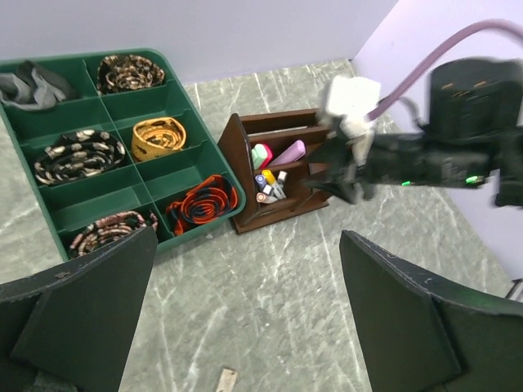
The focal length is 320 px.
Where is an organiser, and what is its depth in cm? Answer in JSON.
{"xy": [144, 187], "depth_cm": 42.4}
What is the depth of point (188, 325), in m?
0.43
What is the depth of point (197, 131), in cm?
49.3
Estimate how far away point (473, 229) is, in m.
0.77
